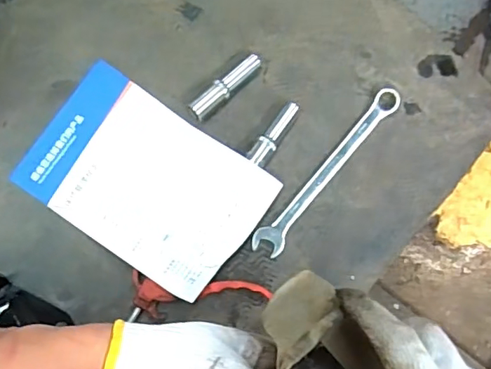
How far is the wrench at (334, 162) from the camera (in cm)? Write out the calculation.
Opposite edges: (396, 90), (254, 250)
True span across the view ≈ 20.6 cm
Apparent span = sqrt((396 - 254)^2 + (250 - 90)^2) = 214 px
Focal length ≈ 520 px
Depth = focal length * true span / apparent span = 520 * 20.6 / 214 = 50.1 cm
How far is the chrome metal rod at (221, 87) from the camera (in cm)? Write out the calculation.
Opposite edges: (194, 115), (259, 55)
True span across the view ≈ 8.2 cm
Apparent span = sqrt((259 - 194)^2 + (115 - 55)^2) = 88 px
Depth = focal length * true span / apparent span = 520 * 8.2 / 88 = 48.5 cm
